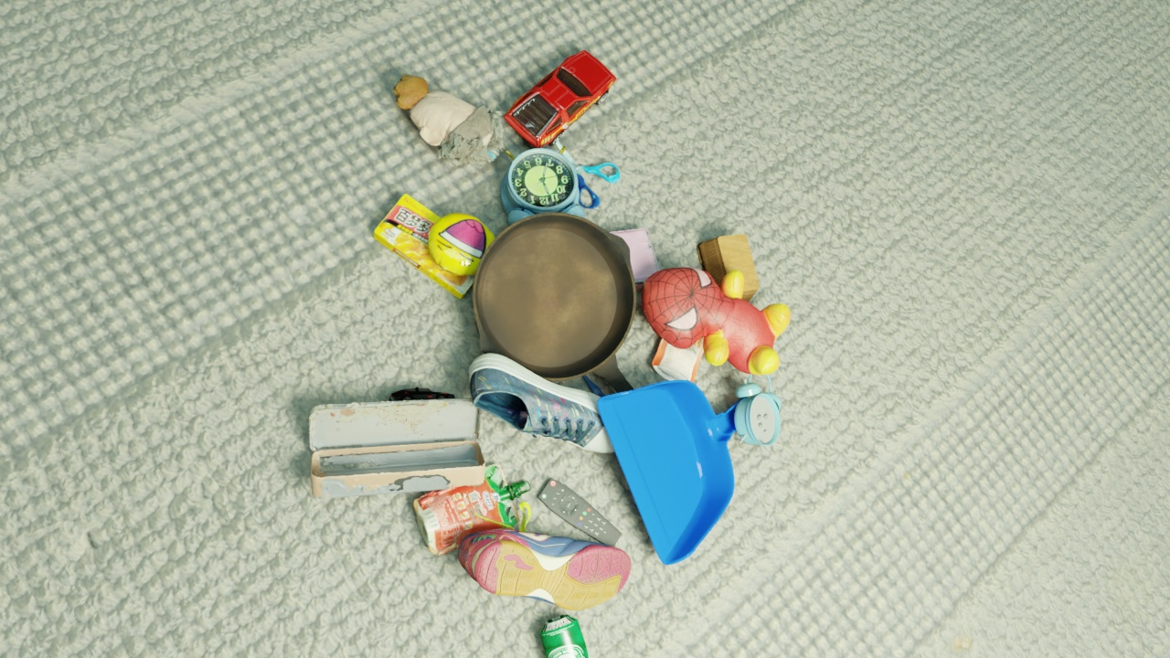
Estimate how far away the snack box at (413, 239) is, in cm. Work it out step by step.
Opposite edges: (381, 220), (471, 286)
Physical size: about 15.7 cm
Size in pixels = sqrt((471 - 381)^2 + (286 - 220)^2) = 112 px
Focal length: about 840 px
Depth = focal length * physical size / size in pixels = 840 * 15.7 / 112 = 117.8 cm
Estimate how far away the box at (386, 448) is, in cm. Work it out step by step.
Opposite edges: (310, 452), (478, 441)
Physical size: about 21.3 cm
Size in pixels = sqrt((478 - 310)^2 + (452 - 441)^2) = 168 px
Depth = focal length * physical size / size in pixels = 840 * 21.3 / 168 = 106.5 cm
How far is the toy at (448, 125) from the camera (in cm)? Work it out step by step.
Opposite edges: (395, 97), (502, 148)
Physical size: about 17.0 cm
Size in pixels = sqrt((502 - 395)^2 + (148 - 97)^2) = 119 px
Depth = focal length * physical size / size in pixels = 840 * 17.0 / 119 = 120.0 cm
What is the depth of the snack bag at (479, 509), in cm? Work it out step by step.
Opposite edges: (417, 522), (529, 488)
Physical size: about 15.4 cm
Size in pixels = sqrt((529 - 417)^2 + (522 - 488)^2) = 117 px
Depth = focal length * physical size / size in pixels = 840 * 15.4 / 117 = 110.6 cm
